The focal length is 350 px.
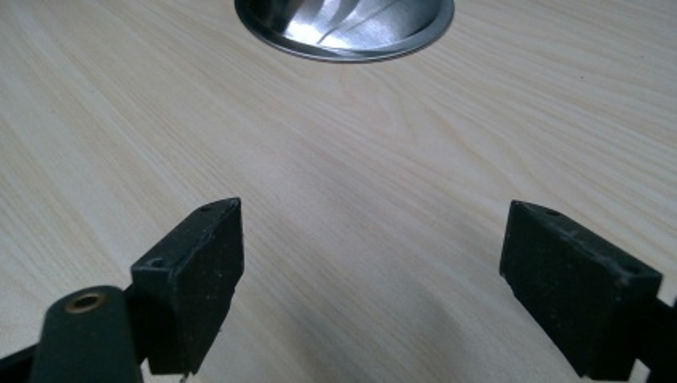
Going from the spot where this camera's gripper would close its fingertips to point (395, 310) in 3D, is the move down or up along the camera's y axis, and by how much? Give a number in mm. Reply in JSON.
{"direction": "down", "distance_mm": 35}

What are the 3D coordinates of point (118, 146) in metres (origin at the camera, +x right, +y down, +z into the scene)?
(-0.100, -0.021, 0.158)

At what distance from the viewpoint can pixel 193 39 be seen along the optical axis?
204 millimetres

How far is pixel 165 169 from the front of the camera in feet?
0.496

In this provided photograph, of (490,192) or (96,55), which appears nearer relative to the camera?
(490,192)

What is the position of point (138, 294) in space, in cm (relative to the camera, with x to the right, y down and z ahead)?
(-3.5, 1.8, 6.1)

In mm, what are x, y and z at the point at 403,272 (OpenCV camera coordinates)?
(24, 30, 129)

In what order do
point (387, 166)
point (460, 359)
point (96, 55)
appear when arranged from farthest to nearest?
point (96, 55) → point (387, 166) → point (460, 359)

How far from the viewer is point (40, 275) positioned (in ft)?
0.407

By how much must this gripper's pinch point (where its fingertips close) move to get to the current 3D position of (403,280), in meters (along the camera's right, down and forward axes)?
(0.015, 0.026, 0.015)

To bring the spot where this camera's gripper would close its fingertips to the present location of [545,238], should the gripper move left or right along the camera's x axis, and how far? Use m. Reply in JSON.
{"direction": "right", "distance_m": 0.038}

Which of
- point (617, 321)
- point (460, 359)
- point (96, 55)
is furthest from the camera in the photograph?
point (96, 55)

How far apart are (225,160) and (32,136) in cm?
9.2

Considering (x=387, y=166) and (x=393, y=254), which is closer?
(x=393, y=254)

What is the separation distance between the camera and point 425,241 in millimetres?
136

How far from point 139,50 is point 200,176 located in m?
0.103

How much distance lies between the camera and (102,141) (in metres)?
0.159

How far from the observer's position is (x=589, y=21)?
23.2 cm

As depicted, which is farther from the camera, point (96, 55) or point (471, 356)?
point (96, 55)

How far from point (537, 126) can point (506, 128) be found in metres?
0.016

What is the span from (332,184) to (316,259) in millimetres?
35

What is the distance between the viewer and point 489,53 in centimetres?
20.7

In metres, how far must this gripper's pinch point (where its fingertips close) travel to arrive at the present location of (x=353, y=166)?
0.047

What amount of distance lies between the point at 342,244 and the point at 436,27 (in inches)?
6.18

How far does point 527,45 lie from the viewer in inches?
8.41

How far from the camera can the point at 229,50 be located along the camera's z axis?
0.199 metres

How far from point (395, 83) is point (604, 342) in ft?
0.501
